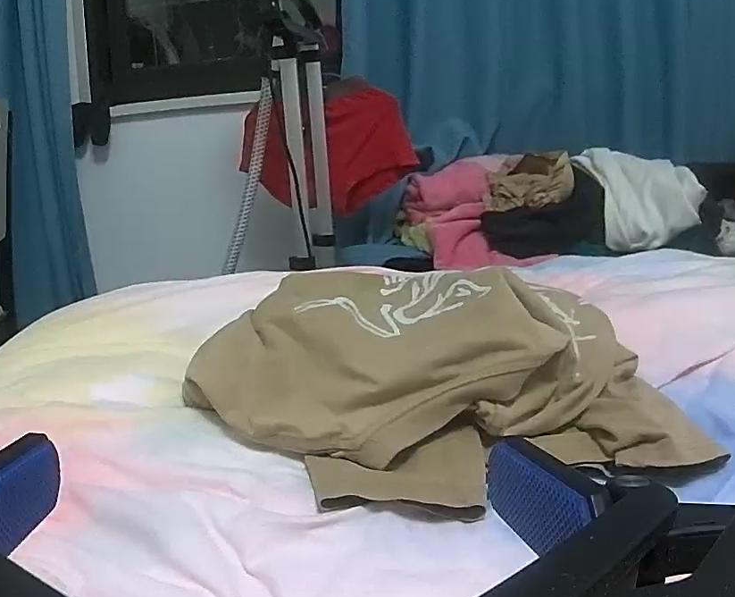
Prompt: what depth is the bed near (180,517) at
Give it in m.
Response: Looks like 0.37 meters.

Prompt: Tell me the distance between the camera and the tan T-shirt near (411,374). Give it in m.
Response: About 0.47 meters from the camera.

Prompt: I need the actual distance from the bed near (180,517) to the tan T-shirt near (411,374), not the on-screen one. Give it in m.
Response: Roughly 0.18 meters in a straight line.

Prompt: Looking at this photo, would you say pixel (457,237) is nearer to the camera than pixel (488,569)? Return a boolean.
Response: False

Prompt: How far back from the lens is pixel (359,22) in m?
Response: Roughly 1.61 meters.

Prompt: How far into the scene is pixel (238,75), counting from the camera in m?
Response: Looks like 1.77 meters.

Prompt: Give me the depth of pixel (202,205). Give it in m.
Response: Approximately 1.79 meters.

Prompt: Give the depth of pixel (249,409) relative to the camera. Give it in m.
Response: Looks like 0.46 meters.

